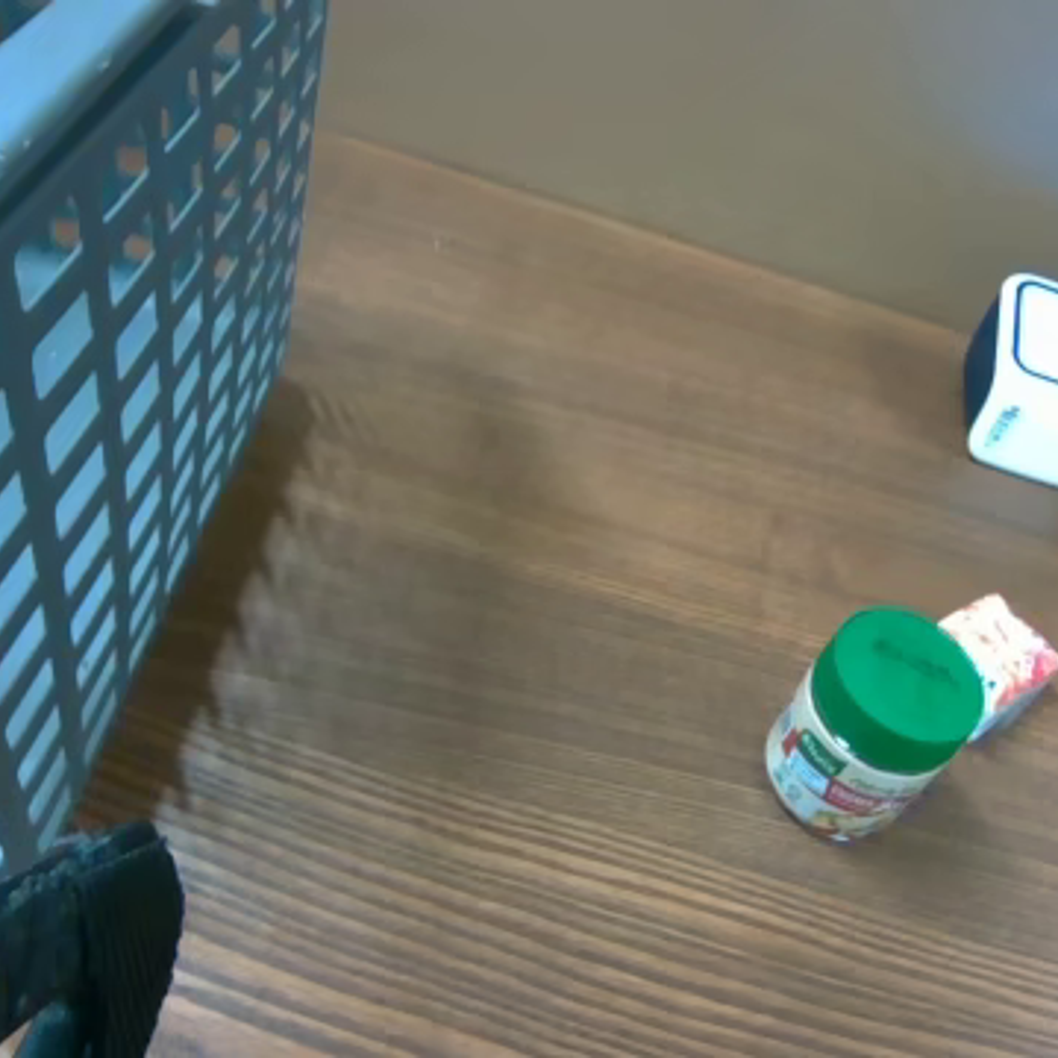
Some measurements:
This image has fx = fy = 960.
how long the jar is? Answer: I'd guess 10.0 centimetres.
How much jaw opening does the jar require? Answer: It's about 6.4 centimetres across.
